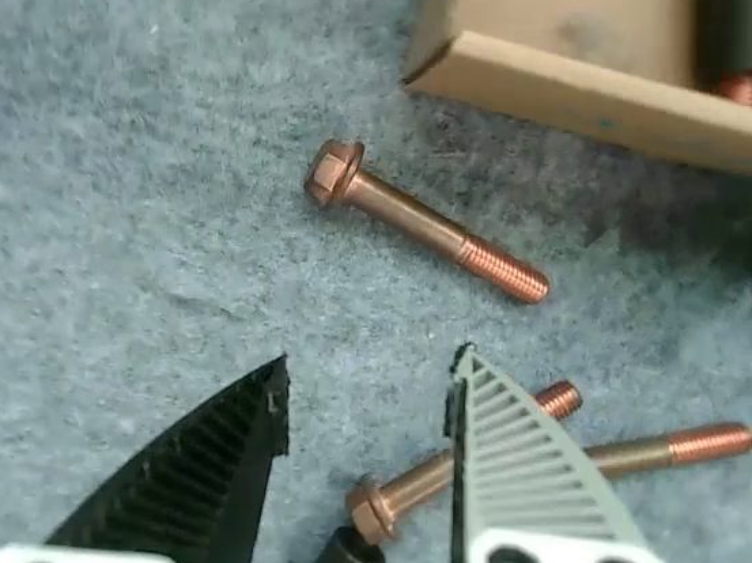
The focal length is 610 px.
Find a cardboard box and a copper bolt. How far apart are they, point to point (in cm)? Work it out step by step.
Cardboard box: pixel (567, 44), depth: about 16.7 cm
Copper bolt: pixel (337, 177), depth: about 16.2 cm
Difference across the image: about 7.2 cm
Depth difference = 16.7 - 16.2 = 0.5 cm
Total distance = sqrt(difference across the image^2 + depth difference^2) = sqrt(7.2^2 + 0.5^2) = 7.2 cm
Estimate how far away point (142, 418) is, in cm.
18.1
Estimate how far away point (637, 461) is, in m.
0.179
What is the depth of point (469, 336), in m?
0.181
